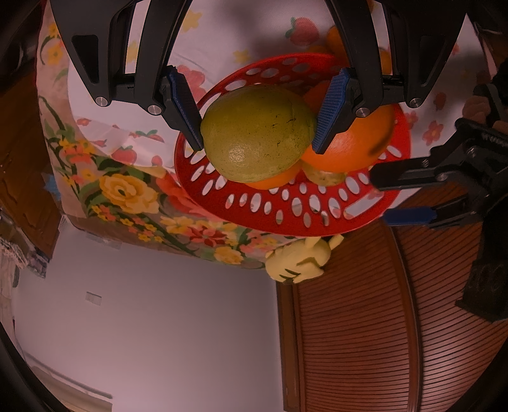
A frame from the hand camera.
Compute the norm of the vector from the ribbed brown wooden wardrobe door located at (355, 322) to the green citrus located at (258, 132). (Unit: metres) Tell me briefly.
Close to 0.959 metres.
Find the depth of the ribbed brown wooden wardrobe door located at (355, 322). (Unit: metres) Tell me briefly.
Roughly 0.698 metres.
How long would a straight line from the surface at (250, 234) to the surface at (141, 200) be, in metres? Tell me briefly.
That's roughly 0.569 metres.
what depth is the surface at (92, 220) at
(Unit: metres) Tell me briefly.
Around 0.850 metres.
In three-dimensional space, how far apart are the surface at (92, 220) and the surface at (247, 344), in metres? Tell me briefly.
Estimated: 1.774 metres.
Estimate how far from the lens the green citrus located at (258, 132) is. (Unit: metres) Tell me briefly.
The depth is 0.085 metres.
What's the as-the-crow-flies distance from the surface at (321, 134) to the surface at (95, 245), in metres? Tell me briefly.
Somewhere around 2.136 metres.
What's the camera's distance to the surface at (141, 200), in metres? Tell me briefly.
I'd estimate 0.759 metres.
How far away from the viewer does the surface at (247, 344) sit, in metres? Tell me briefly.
About 1.606 metres.
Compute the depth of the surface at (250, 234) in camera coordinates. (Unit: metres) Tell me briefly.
1.009 metres.
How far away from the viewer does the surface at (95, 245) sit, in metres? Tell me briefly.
Roughly 1.382 metres from the viewpoint.
